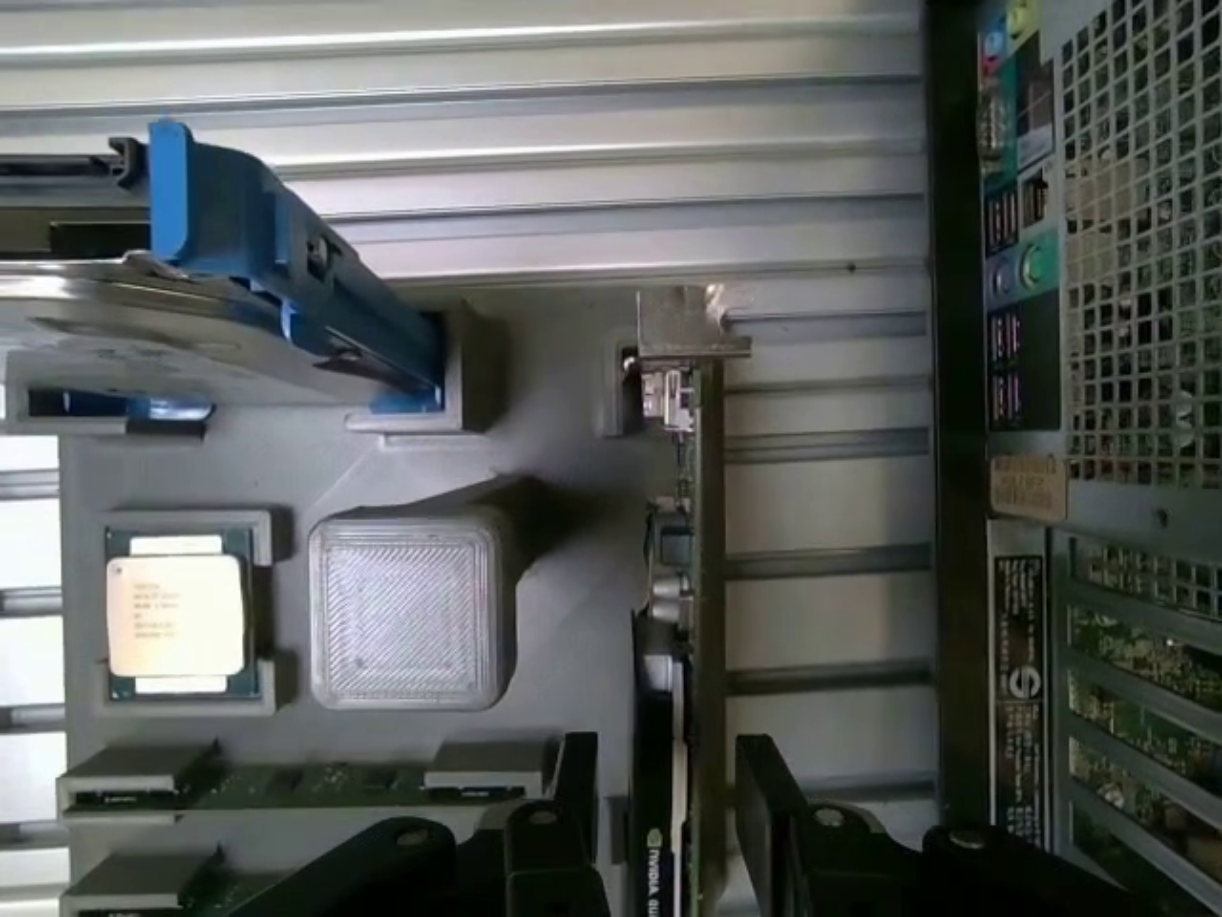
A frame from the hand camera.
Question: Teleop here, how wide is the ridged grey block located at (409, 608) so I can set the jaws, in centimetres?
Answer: 2.9 cm.

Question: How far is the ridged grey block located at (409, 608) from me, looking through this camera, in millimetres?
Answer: 105 mm.

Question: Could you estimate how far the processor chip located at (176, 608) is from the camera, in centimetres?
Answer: 22.7 cm.

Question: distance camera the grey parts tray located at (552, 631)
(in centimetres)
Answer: 24.6 cm.

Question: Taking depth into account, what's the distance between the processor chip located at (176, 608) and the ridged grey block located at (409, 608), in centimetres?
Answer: 16.2 cm.

